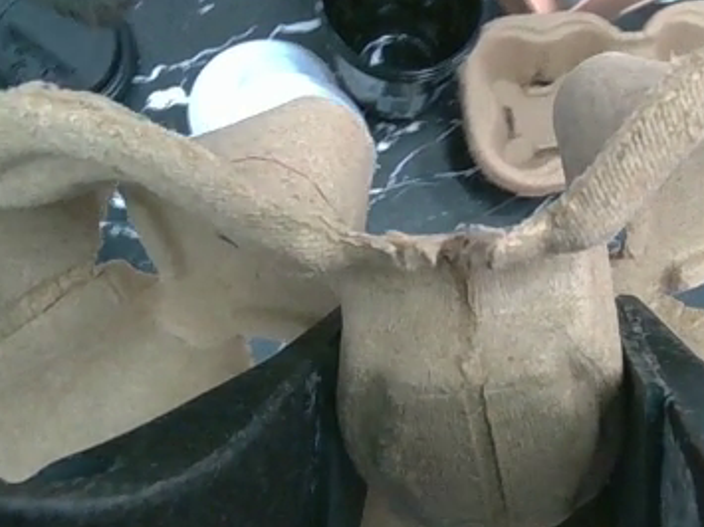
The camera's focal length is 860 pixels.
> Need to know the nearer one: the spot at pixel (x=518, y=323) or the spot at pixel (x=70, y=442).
The spot at pixel (x=518, y=323).
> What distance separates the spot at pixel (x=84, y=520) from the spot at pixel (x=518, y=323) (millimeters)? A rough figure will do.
61 millimetres.
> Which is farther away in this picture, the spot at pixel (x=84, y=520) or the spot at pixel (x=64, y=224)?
The spot at pixel (x=64, y=224).
